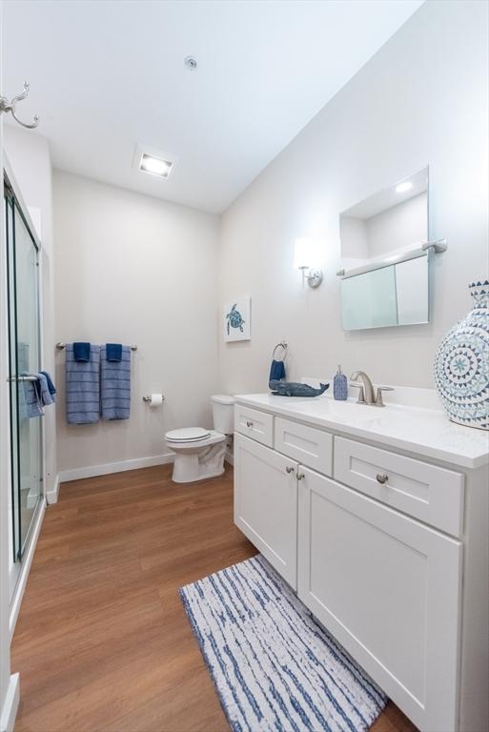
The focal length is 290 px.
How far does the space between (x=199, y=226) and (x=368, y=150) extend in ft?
6.31

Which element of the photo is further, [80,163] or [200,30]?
[80,163]

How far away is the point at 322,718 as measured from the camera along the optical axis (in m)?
0.86

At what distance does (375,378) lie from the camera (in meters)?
1.50

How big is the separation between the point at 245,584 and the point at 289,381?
1218 mm

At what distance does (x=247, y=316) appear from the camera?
103 inches

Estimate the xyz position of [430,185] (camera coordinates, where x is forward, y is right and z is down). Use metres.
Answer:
(1.25, 0.80, -0.78)

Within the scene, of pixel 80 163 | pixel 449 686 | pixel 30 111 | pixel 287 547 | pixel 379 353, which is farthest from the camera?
pixel 80 163

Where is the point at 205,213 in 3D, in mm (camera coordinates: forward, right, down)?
(3080, -412, -1611)

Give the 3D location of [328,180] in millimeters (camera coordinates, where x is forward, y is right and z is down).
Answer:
(1771, 508, -1123)

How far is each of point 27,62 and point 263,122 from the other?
1337 mm

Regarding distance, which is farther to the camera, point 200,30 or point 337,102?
point 337,102

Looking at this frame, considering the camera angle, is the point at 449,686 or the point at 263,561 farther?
the point at 263,561

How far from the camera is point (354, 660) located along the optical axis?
1032mm

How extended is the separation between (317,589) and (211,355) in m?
2.37

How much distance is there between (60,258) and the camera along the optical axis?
2.45 metres

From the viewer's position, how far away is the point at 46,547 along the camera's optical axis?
164 cm

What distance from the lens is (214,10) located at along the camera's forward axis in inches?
52.4

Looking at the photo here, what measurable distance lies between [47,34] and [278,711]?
9.58 ft

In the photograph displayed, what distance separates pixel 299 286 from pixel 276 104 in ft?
3.59

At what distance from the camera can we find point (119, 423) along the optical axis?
270 cm

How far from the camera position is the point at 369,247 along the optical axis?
1538mm

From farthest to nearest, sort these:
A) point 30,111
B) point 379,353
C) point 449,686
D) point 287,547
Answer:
point 30,111, point 379,353, point 287,547, point 449,686
